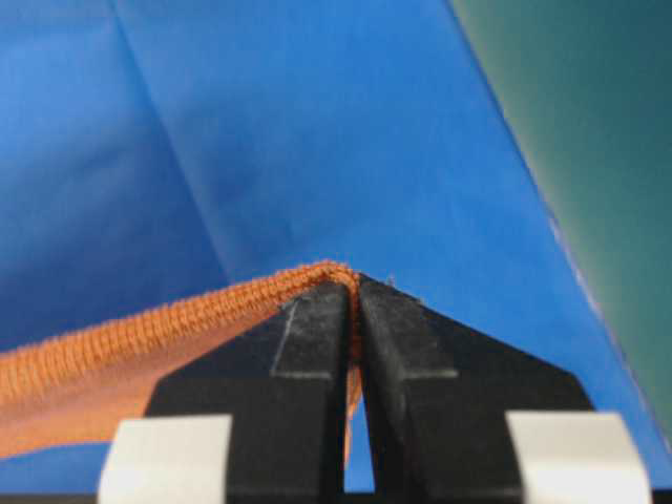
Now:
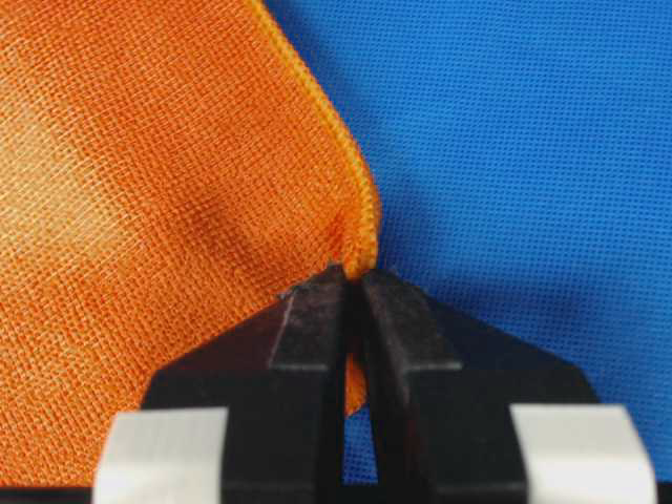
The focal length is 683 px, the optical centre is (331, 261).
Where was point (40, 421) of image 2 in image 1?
out of view
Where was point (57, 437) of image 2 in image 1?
out of view
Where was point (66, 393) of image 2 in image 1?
out of view
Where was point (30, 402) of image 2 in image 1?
out of view
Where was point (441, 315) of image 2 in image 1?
on the gripper
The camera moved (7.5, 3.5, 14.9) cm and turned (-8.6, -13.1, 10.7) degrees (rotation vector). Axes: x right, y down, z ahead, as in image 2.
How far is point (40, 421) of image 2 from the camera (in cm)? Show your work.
Same point in image 1: out of view, so can't triangulate
Estimated depth ≈ 17.0 cm
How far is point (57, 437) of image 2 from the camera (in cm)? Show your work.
Same point in image 1: out of view, so can't triangulate
Estimated depth ≈ 17.0 cm
